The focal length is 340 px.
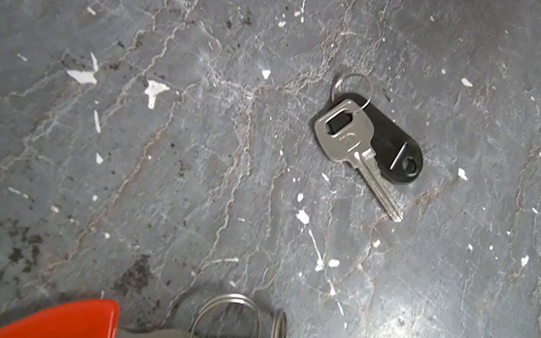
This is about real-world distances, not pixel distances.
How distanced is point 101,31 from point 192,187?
0.218 feet

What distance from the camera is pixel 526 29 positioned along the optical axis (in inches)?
8.21

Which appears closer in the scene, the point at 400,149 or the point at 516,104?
the point at 400,149

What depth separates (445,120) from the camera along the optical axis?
16.9 cm

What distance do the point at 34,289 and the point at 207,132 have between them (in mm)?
72

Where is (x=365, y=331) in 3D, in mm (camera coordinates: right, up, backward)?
(36, -58, -127)

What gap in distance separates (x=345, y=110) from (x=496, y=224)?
0.295 ft

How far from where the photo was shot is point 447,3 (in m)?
0.195

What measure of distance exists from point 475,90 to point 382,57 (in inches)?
2.24

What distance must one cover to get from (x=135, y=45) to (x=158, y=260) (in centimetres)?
7.7

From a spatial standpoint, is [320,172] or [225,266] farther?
[320,172]

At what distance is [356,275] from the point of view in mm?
133

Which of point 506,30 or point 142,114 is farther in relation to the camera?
point 506,30

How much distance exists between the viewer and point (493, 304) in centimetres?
14.5

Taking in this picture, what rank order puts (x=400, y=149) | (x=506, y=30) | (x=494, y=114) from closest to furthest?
1. (x=400, y=149)
2. (x=494, y=114)
3. (x=506, y=30)

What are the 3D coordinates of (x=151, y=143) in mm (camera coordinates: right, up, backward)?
(-43, 8, -127)

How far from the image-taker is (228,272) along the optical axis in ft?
0.397

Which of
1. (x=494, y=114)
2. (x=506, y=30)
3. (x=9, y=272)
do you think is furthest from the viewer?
(x=506, y=30)

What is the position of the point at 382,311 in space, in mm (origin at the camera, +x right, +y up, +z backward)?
(44, -52, -131)

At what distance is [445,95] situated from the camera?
17.4 cm

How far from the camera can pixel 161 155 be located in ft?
0.416

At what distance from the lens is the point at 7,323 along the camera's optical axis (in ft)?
0.332

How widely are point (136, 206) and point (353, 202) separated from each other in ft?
0.274
